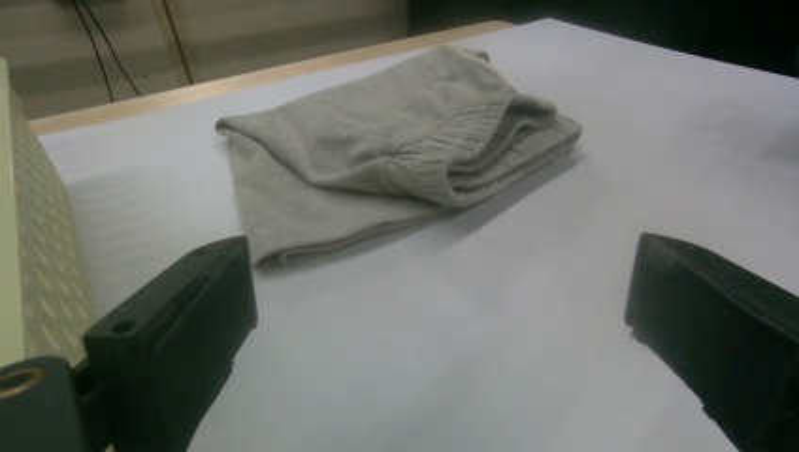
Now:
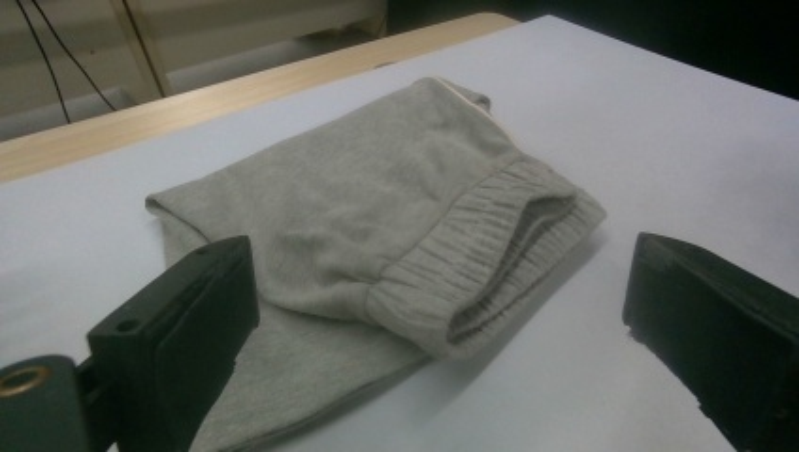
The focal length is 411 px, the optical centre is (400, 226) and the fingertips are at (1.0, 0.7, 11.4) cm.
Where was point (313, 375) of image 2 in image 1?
[346, 219]
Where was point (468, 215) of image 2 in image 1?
[467, 117]
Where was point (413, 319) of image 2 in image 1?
[422, 167]
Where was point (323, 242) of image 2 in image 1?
[355, 139]
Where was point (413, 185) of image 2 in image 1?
[425, 113]
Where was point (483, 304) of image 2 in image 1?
[477, 174]
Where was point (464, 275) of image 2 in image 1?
[462, 148]
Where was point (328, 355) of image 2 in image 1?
[358, 209]
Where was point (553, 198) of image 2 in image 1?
[533, 108]
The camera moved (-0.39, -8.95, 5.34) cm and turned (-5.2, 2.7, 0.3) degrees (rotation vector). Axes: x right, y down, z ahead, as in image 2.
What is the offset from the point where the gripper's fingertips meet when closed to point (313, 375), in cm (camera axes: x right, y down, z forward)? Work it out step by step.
Match in image 1: (346, 219)
Lens distortion: small
Corrected for the turn = (346, 219) rotated by (5.2, -2.7, -0.3) degrees = (326, 182)
Parallax in y = 182 - 375 = -193 px
Pixels from centre = 182 - 226 = -44 px
Depth = (focal length · move down - pixels from centre · move ahead) / parallax = (411 · (-8.95) - (-44) · 5.34) / (-193) = (-3678.45 - (-234.96)) / (-193) = -3443.49 / (-193) = 17.8 cm
Right of the camera = (x - centre x) · depth / focal length = (313 - 400) · 17.8 / 411 = -3.8 cm
Down from the camera = (y - centre y) · depth / focal length = (375 - 226) · 17.8 / 411 = 6.5 cm
Offset = (right, down, depth) - fingertips = (-3.8, 6.5, 17.8) - (1.0, 0.7, 11.4) = (-4.8, 5.8, 6.4) cm
Between the fingers? no
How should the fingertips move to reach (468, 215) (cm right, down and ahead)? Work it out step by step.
Match in image 1: (467, 117)
Lens distortion: small
Corrected for the turn = (467, 117) rotated by (5.2, -2.7, -0.3) degrees = (448, 77)
Parallax in y = 77 - 215 = -138 px
Pixels from centre = 77 - 226 = -149 px
Depth = (focal length · move down - pixels from centre · move ahead) / parallax = (411 · (-8.95) - (-149) · 5.34) / (-138) = (-3678.45 - (-795.66)) / (-138) = -2882.79 / (-138) = 20.9 cm
Right of the camera = (x - centre x) · depth / focal length = (468 - 400) · 20.9 / 411 = 3.5 cm
Down from the camera = (y - centre y) · depth / focal length = (215 - 226) · 20.9 / 411 = -0.6 cm
Offset = (right, down, depth) - fingertips = (3.5, -0.6, 20.9) - (1.0, 0.7, 11.4) = (2.5, -1.3, 9.5) cm
Between the fingers? no
